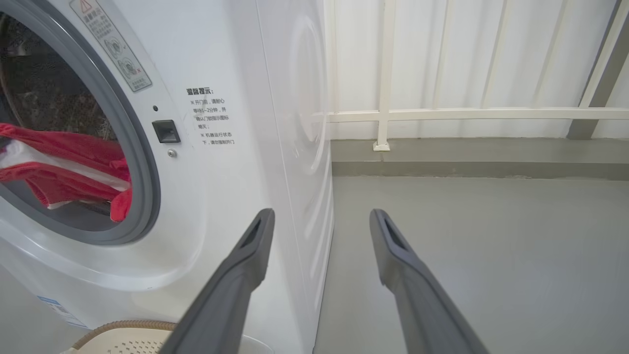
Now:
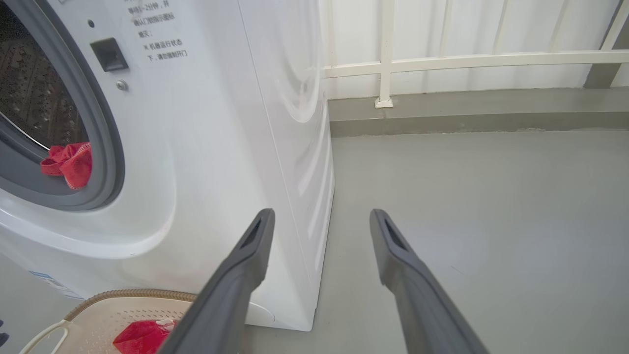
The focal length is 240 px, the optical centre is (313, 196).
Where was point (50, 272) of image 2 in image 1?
[61, 299]
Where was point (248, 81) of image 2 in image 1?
[274, 157]
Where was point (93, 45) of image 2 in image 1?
[154, 123]
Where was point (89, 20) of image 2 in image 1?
[154, 106]
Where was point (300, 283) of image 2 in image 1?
[302, 322]
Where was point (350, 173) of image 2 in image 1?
[349, 212]
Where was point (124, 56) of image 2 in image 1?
[178, 133]
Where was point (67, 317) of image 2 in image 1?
[75, 345]
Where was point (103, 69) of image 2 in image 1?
[159, 141]
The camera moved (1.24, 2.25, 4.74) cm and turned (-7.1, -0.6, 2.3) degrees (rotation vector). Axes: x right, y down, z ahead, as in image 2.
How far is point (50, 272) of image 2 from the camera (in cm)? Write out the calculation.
Same point in image 1: (61, 299)
Lens distortion: too large to triangulate
Depth ≈ 44.8 cm
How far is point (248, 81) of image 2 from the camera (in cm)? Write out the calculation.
Same point in image 1: (274, 157)
Lens distortion: small
Corrected for the turn = (274, 157) rotated by (7.1, 0.6, -2.3) degrees = (273, 127)
Parallax in y = 127 − 81 = 46 px
Pixels from centre = 127 − 196 = -69 px
Depth = (focal length × move down − pixels from centre × move ahead) ÷ parallax = (240 × 2.25 − (-69) × 4.74) ÷ 46 = (540 − (-327.06)) ÷ 46 = 867.06 ÷ 46 = 18.8 cm
